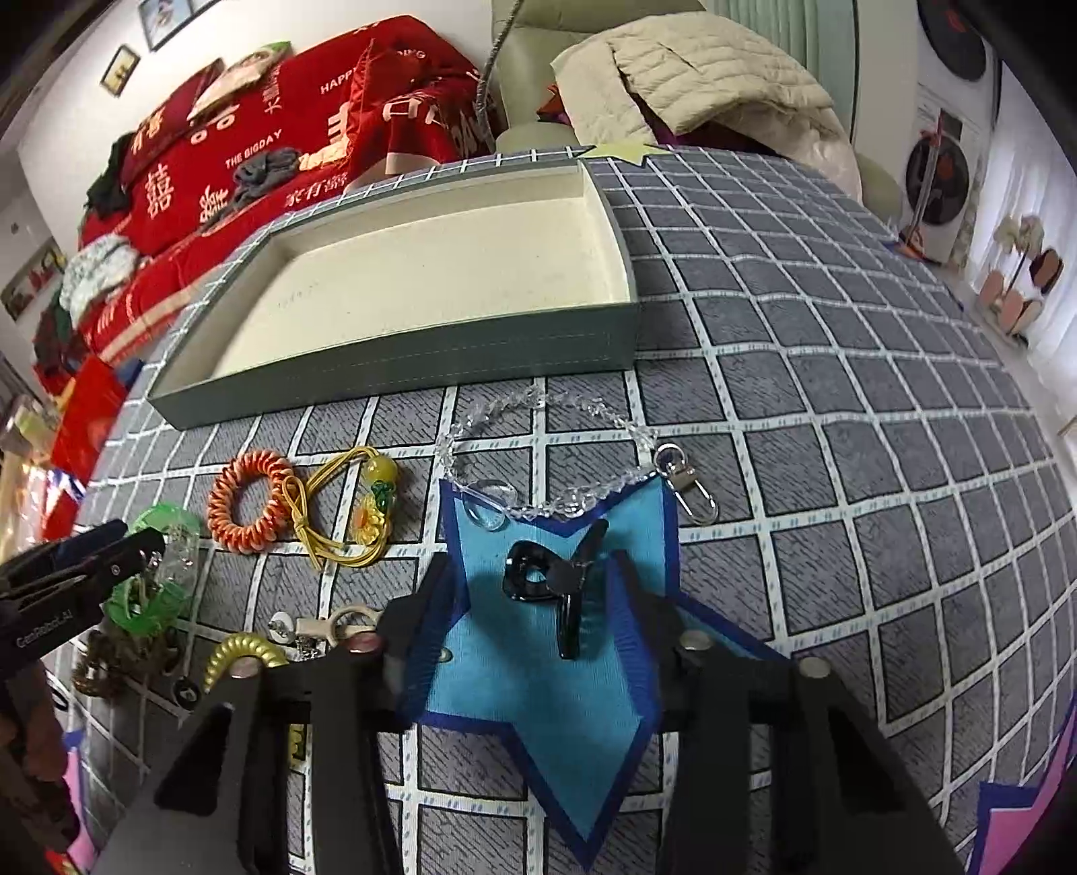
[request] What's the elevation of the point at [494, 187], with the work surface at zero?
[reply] 1.8 centimeters.
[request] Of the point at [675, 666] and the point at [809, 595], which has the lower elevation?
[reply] The point at [809, 595].
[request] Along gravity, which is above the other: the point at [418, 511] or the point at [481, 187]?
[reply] The point at [481, 187].
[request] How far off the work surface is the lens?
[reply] 13.0 centimeters.
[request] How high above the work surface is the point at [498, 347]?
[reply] 2.0 centimeters.
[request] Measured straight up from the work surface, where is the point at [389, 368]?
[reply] 1.7 centimeters.
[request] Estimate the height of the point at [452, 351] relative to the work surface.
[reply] 2.1 centimeters.
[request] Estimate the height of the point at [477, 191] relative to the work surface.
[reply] 1.7 centimeters.
